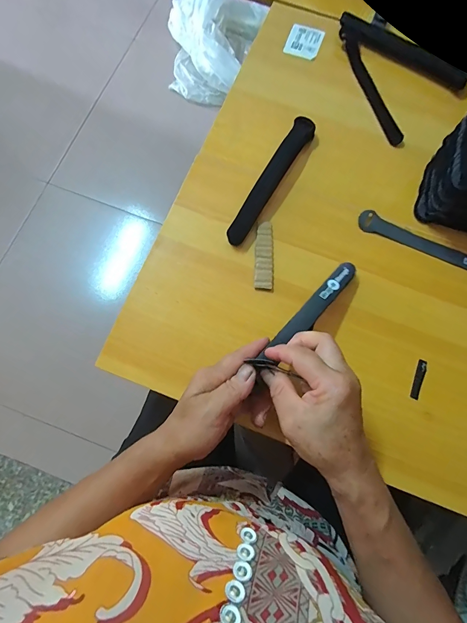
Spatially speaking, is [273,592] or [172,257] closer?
[273,592]

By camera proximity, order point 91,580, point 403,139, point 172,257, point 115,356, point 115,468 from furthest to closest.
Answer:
1. point 403,139
2. point 172,257
3. point 115,356
4. point 115,468
5. point 91,580

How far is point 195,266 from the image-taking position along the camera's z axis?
15.82 inches

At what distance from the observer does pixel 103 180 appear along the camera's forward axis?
52.17 inches

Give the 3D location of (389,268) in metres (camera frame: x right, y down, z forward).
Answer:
(0.183, -0.050, 0.390)

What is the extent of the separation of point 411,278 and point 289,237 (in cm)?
14.9

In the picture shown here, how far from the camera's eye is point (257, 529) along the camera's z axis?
0.244 metres

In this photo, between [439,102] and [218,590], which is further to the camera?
[439,102]

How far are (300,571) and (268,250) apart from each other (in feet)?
1.004

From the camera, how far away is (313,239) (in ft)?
1.351

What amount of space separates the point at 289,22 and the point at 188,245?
39.2cm

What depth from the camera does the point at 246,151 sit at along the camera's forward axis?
1.472 feet

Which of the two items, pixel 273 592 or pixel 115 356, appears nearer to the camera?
pixel 273 592

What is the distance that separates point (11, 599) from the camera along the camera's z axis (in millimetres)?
184

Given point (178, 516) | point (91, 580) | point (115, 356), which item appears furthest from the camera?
point (115, 356)

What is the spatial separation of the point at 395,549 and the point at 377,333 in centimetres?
21.3

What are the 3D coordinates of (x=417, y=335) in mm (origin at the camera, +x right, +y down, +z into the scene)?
(208, 27, 377)

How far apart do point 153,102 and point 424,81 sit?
1099 millimetres

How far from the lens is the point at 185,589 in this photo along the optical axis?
0.648ft

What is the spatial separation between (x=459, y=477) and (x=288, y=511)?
7.12 inches

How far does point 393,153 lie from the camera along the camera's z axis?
44.6 centimetres

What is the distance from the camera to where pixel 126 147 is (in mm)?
1308

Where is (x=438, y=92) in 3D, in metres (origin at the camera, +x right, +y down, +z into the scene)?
(0.282, -0.300, 0.457)
